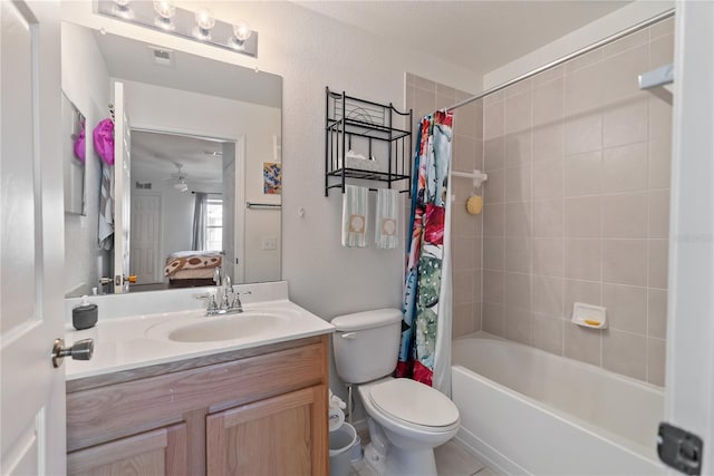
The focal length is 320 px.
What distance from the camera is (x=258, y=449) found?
43.1 inches

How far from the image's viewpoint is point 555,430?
141 cm

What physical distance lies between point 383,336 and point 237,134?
4.29 feet

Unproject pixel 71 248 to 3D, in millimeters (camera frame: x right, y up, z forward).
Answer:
(-1068, -38, 1188)

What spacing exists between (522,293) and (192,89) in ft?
7.60

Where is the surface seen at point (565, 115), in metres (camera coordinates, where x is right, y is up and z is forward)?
(1.30, 0.76, 1.97)

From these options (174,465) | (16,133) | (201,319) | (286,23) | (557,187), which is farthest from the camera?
(557,187)

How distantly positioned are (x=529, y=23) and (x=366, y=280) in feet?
5.91

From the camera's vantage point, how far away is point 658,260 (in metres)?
1.61

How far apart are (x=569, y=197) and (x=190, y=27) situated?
2240 millimetres

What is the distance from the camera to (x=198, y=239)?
1.49m

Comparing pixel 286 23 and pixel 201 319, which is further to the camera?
pixel 286 23

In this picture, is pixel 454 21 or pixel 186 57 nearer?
pixel 186 57

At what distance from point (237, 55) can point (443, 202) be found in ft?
4.33

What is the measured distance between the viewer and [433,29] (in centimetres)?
191

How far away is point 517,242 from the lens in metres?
2.25

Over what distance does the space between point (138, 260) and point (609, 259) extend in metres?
2.40

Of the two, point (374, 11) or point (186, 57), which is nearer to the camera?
point (186, 57)

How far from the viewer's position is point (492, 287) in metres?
2.41

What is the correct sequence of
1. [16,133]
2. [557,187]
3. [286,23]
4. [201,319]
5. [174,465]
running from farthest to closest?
[557,187]
[286,23]
[201,319]
[174,465]
[16,133]

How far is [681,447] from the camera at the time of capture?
0.43 metres

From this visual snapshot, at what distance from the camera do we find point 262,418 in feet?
3.62

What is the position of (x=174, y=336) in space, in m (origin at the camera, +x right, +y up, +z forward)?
(-0.71, -0.38, 1.23)
